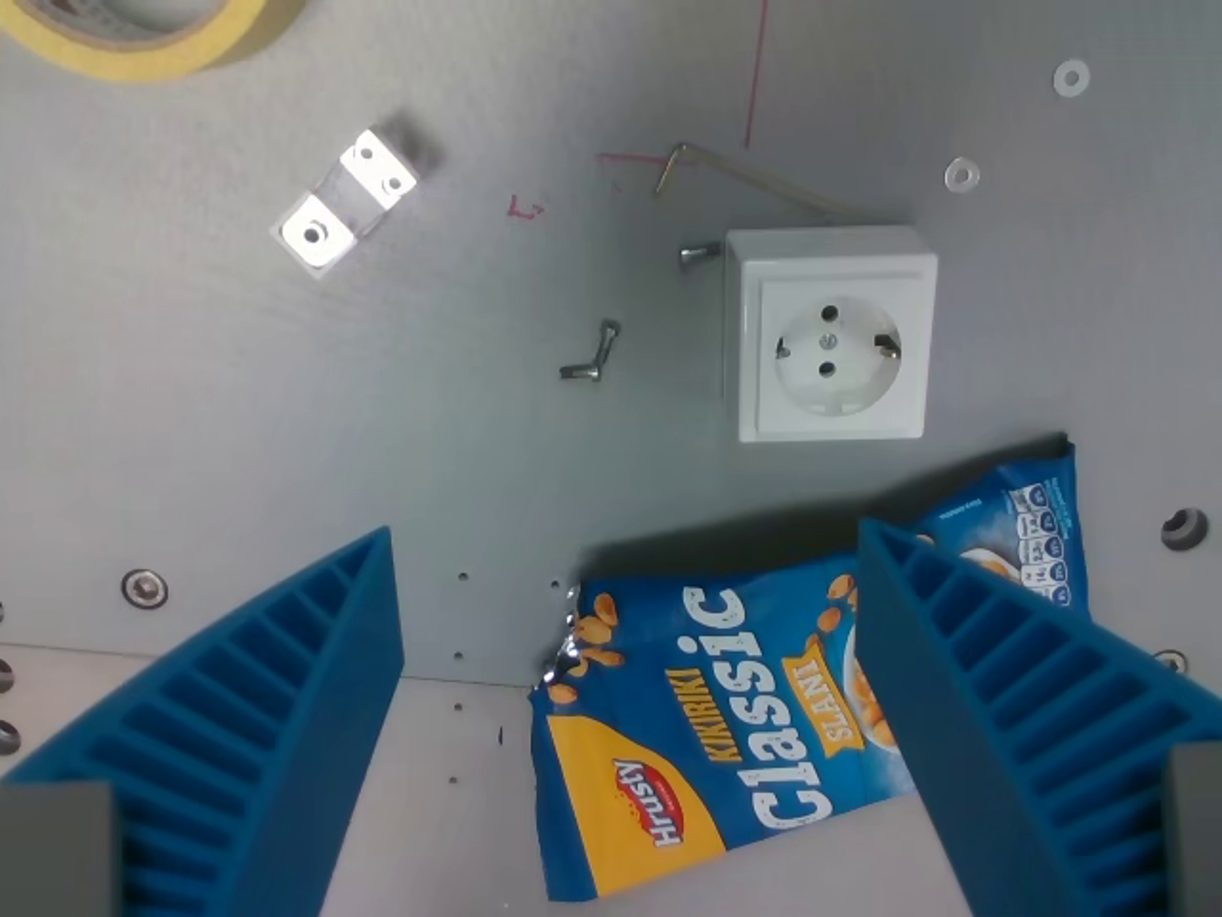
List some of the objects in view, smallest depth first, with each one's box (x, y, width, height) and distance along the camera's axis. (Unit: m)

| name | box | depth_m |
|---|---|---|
| yellow tape roll | [0, 0, 306, 82] | 0.336 |
| white washer | [1054, 59, 36, 40] | 0.377 |
| white power socket | [726, 227, 212, 214] | 0.380 |
| white washer | [945, 157, 36, 36] | 0.390 |
| metal screw | [678, 243, 46, 30] | 0.400 |
| blue snack bag | [531, 455, 557, 447] | 0.436 |
| metal screw | [120, 569, 48, 40] | 0.453 |

